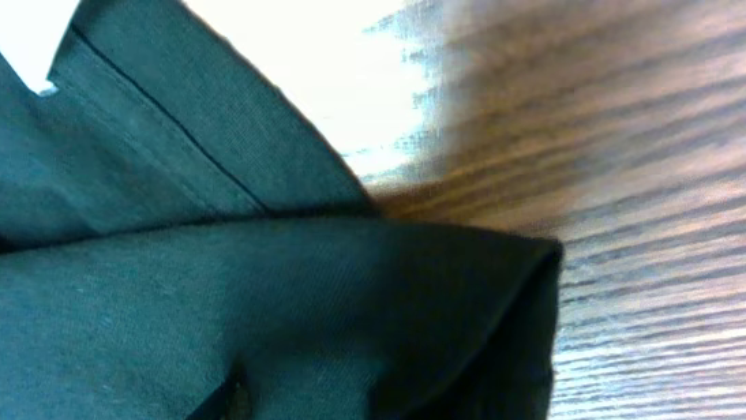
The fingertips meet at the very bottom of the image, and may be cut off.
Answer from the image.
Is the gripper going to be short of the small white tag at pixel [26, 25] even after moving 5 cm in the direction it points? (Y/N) N
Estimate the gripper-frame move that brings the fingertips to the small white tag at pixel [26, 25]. Move 2.1 in to the left, 2.9 in up and 0.9 in forward.
